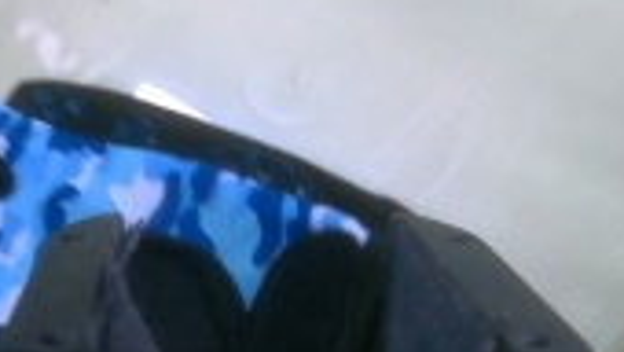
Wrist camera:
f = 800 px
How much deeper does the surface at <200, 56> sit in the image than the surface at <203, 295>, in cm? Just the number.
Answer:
5.0
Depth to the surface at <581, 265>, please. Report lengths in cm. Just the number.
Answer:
18.2
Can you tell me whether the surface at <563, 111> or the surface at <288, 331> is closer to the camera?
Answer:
surface at <288, 331>
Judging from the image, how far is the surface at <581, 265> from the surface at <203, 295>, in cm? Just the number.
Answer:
8.2
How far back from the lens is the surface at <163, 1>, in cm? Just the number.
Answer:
21.9
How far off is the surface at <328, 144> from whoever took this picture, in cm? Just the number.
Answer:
19.8
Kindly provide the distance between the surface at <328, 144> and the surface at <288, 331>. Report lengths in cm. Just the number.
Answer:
6.1
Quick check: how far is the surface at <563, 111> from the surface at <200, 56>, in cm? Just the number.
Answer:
9.0
